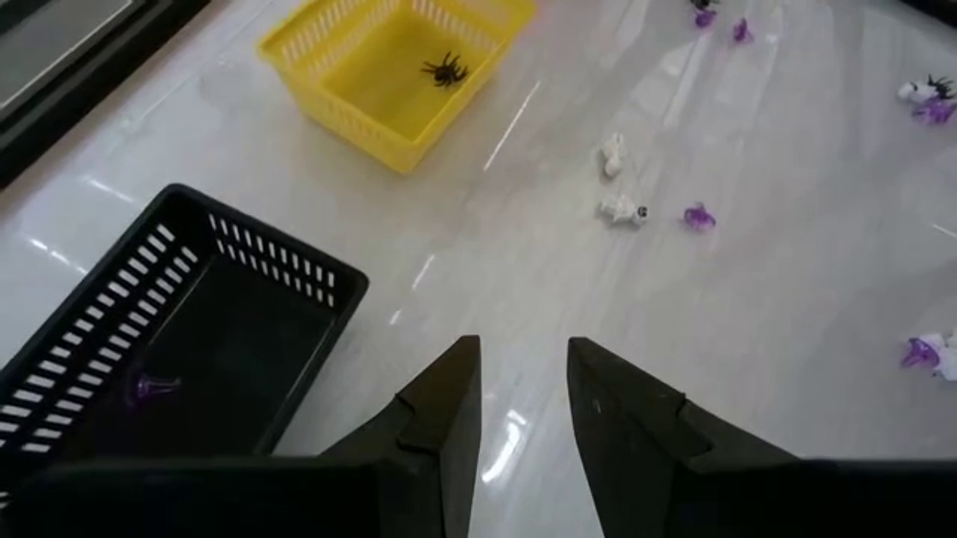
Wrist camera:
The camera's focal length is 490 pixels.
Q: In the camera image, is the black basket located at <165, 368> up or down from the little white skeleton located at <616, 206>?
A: Down.
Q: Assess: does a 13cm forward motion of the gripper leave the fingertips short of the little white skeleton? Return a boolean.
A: True
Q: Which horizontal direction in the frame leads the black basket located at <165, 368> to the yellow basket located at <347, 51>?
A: Right.
